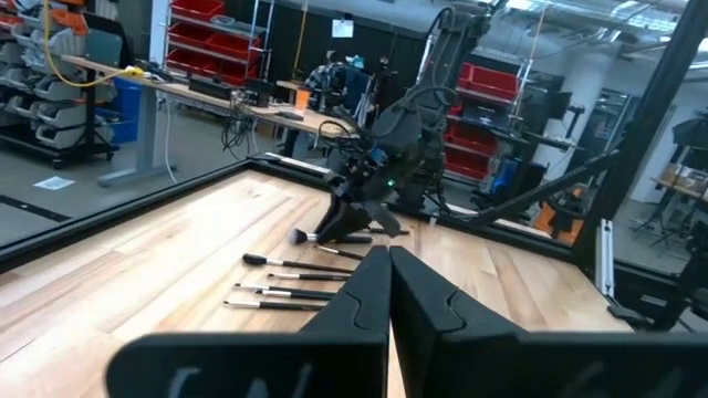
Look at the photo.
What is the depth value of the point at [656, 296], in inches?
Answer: The depth is 28.5 in.
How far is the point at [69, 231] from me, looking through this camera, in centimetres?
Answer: Estimated at 39.5 cm.
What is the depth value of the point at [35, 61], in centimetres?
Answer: The point at [35, 61] sits about 238.0 cm away.
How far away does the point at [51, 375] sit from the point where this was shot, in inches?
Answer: About 10.0 in from the camera.
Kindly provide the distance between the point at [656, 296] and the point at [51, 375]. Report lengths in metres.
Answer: That's roughly 0.957 m.
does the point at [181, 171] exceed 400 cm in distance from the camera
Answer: Nope.
